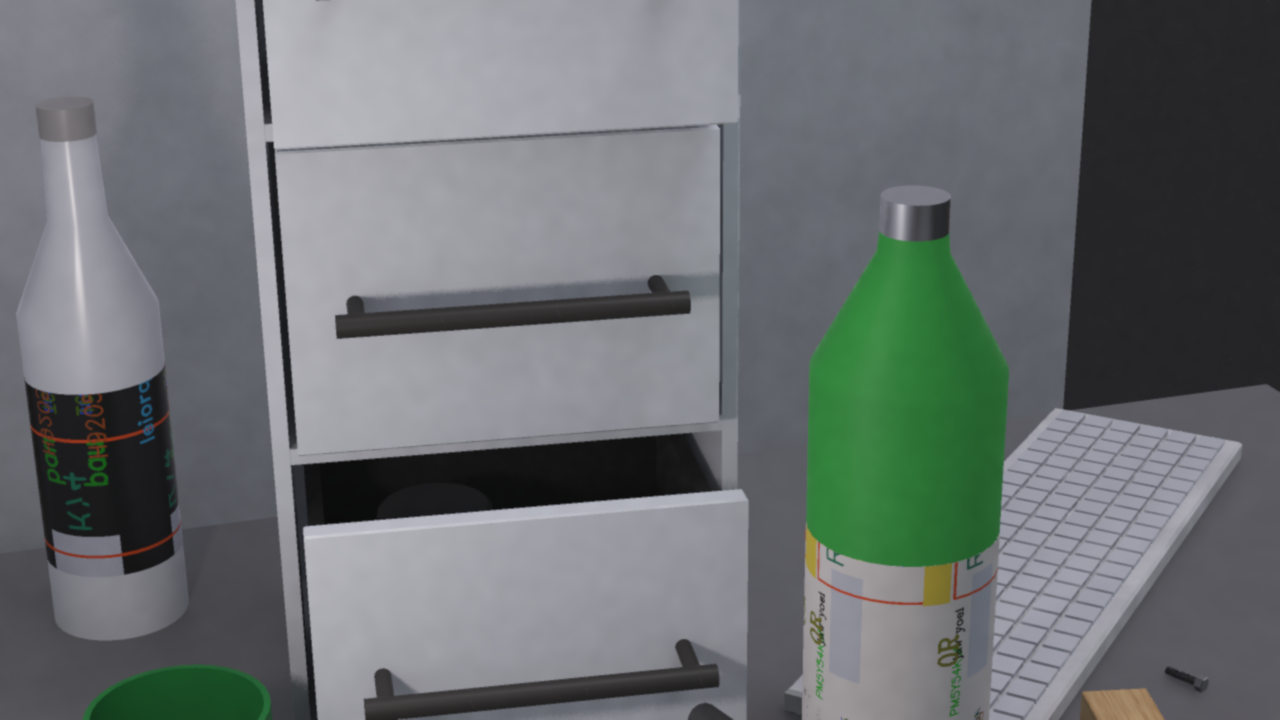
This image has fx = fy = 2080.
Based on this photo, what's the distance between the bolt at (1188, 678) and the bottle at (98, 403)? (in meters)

0.604 metres

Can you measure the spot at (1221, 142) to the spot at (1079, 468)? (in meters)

3.328 metres

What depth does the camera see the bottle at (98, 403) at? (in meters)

1.122 metres

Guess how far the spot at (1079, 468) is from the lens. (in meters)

1.336 metres

